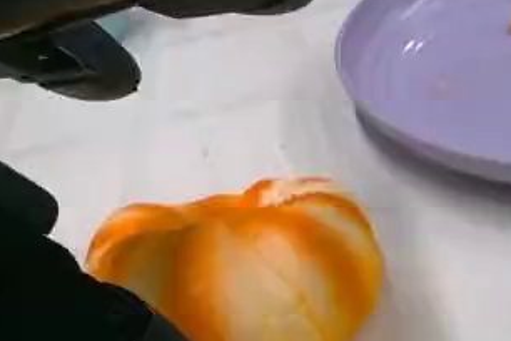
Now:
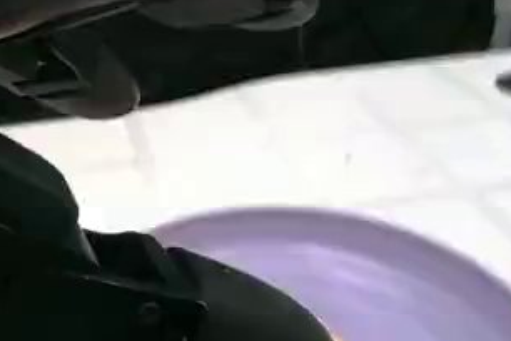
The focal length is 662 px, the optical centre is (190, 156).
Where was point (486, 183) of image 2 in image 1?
out of view
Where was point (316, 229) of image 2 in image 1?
out of view
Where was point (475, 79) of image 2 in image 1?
out of view
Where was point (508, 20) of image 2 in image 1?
out of view
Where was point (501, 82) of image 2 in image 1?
out of view
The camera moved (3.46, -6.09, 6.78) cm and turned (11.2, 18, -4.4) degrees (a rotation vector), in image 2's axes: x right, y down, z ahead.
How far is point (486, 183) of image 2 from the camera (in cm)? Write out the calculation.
Same point in image 1: out of view, so can't triangulate
Estimated depth ≈ 40.1 cm
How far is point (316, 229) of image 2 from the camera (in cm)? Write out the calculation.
Same point in image 1: out of view, so can't triangulate
Estimated depth ≈ 32.8 cm
